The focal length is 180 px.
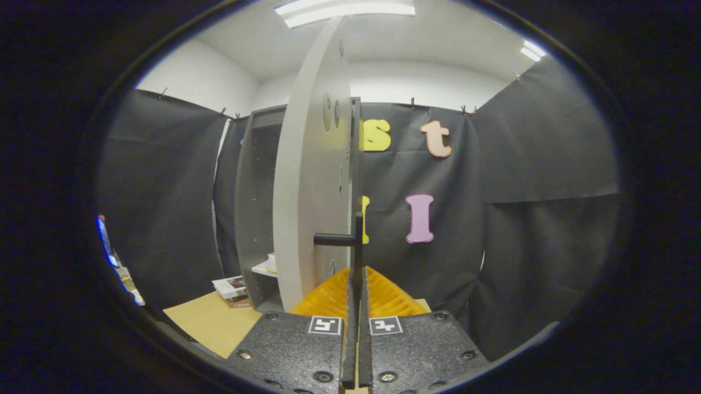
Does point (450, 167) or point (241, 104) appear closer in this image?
point (450, 167)

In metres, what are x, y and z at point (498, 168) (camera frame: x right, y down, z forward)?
(0.786, -0.228, 0.741)

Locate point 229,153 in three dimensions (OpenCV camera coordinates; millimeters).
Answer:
(-927, -427, 1028)

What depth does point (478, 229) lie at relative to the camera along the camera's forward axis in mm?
891

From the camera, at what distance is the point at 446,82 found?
111.9 centimetres

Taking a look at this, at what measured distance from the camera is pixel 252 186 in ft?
1.857

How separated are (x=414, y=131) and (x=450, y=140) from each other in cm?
23.8

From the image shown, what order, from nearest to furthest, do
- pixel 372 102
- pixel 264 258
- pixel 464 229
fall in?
pixel 264 258
pixel 464 229
pixel 372 102

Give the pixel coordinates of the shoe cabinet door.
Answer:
(309,180)

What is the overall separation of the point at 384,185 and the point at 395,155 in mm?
213

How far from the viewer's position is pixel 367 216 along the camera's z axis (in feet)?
3.187

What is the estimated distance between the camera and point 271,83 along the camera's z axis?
4.909 ft

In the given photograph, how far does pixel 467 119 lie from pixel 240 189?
137.0cm

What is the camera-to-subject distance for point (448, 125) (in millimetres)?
948

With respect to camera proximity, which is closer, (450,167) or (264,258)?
(264,258)

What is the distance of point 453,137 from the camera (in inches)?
37.11

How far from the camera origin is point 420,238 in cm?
94.8

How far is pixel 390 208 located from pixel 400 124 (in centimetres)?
60.1
